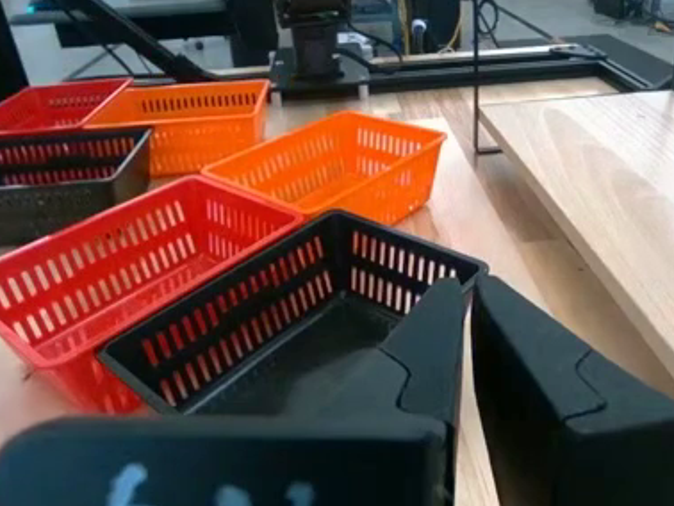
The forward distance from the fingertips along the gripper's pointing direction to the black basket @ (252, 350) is 18.8 centimetres.
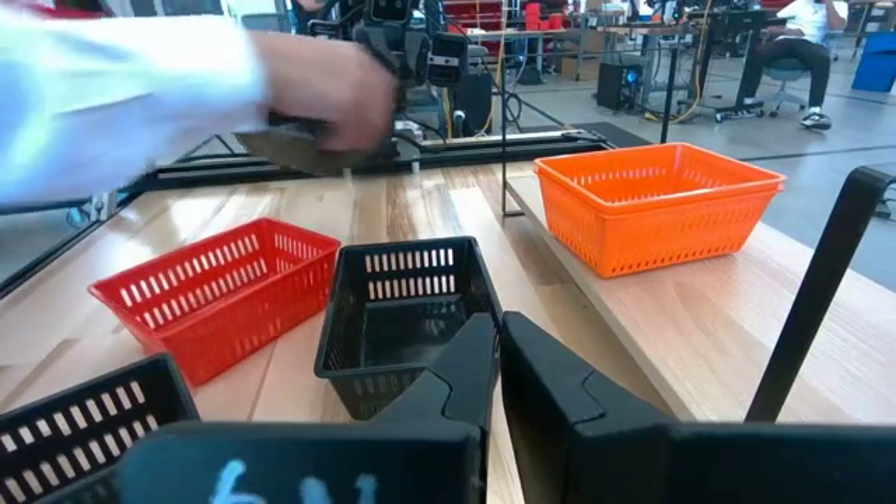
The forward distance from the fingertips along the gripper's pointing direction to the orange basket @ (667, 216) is 23.4 centimetres.
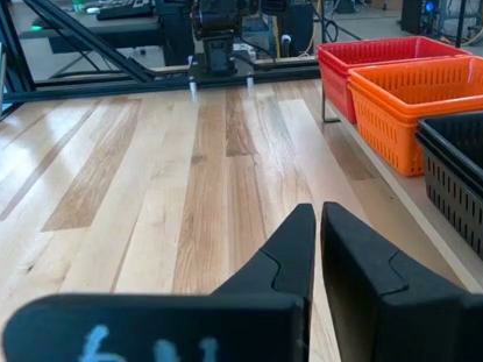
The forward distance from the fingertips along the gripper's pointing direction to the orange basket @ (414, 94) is 33.3 centimetres.
